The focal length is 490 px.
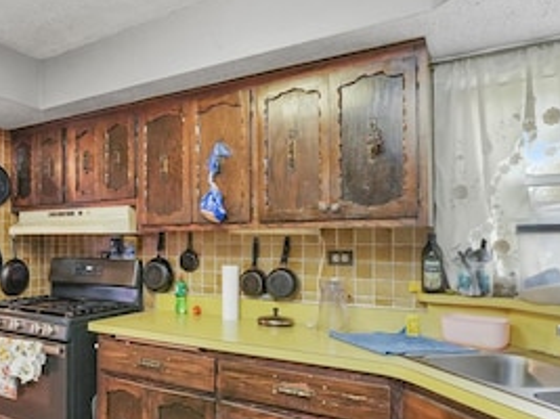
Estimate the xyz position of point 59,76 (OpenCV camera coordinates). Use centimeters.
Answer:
(-125, -76, 260)

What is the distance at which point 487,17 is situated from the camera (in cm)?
207

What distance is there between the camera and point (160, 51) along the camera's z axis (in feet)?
7.72

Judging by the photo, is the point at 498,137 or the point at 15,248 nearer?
the point at 498,137

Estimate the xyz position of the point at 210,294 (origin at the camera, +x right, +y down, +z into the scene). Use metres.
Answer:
(-0.41, 0.48, 2.76)

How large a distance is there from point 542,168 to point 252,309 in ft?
4.42

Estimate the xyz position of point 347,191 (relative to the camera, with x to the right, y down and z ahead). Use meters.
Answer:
(0.24, -0.07, 2.27)

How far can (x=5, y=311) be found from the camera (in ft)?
8.11

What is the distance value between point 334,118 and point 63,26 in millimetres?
1363

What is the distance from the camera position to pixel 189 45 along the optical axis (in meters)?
2.29

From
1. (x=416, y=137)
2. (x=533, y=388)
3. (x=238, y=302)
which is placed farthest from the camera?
(x=238, y=302)

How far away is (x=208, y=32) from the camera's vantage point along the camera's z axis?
2.25 m

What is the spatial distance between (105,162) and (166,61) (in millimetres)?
730

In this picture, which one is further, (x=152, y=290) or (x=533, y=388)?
(x=152, y=290)

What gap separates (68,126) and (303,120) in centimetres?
146

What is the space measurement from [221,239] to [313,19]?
122 cm

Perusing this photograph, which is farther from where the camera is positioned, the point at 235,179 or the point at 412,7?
the point at 235,179

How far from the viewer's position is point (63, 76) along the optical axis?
259cm

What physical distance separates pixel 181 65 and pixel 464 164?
129 centimetres

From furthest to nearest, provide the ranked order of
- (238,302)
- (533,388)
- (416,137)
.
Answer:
(238,302) → (416,137) → (533,388)

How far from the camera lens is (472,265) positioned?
93.2 inches

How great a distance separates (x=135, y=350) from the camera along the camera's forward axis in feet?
7.26

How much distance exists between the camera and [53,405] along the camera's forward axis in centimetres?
228
